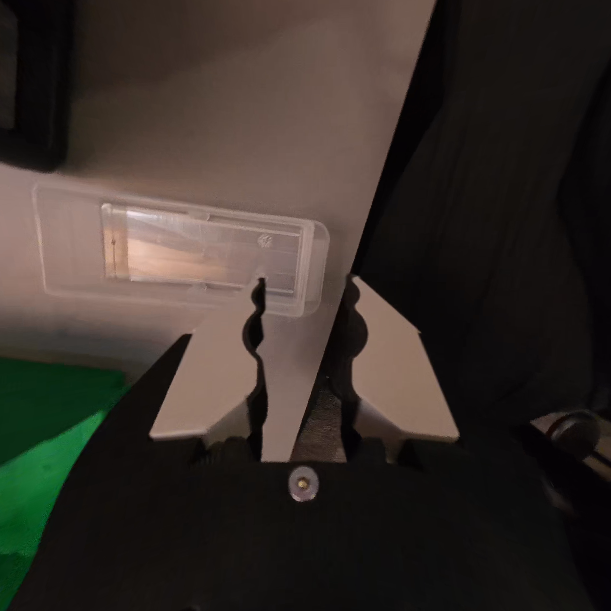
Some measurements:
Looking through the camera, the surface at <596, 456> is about 112.4 cm away.
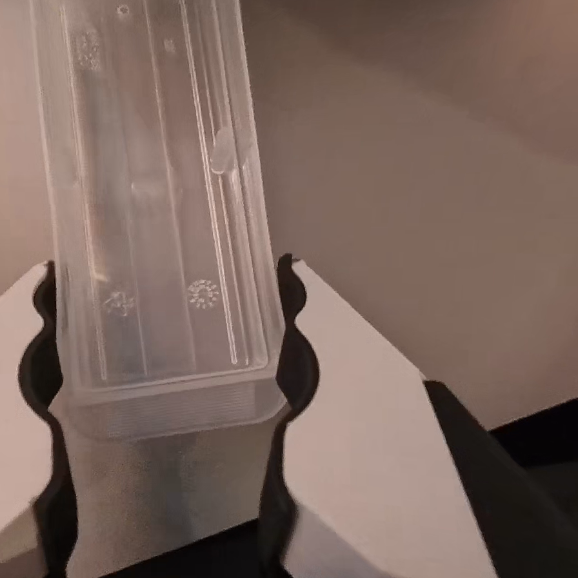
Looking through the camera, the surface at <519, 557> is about 7.0 cm away.
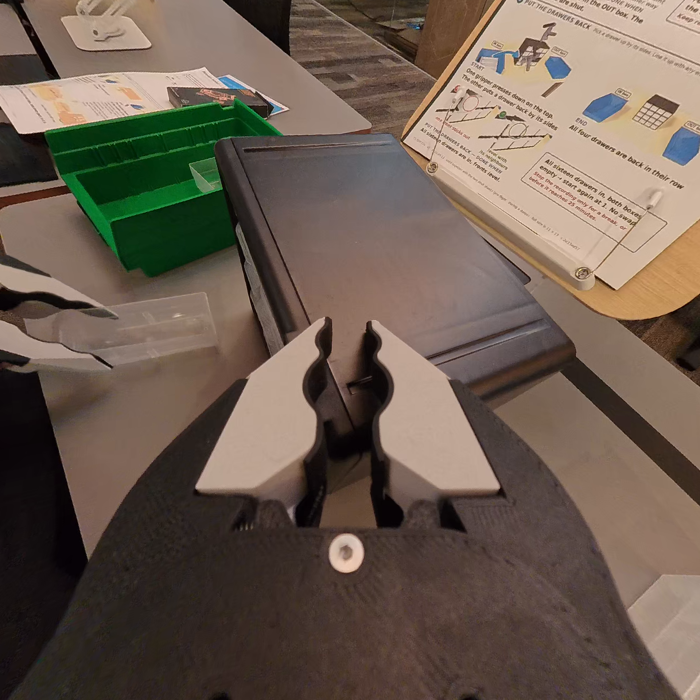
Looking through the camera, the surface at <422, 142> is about 34.7 cm away.
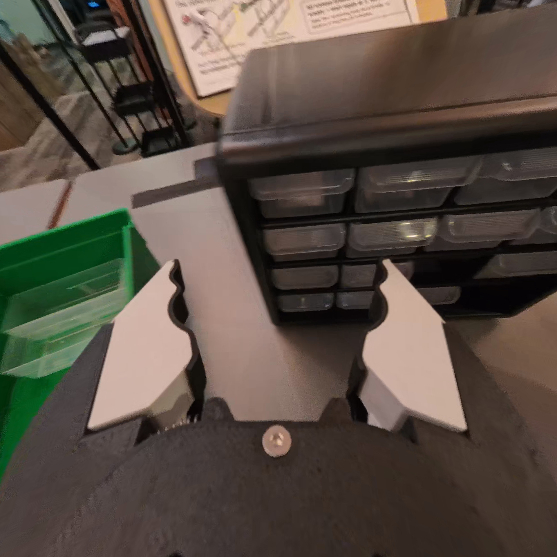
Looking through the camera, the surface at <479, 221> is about 14.8 cm away.
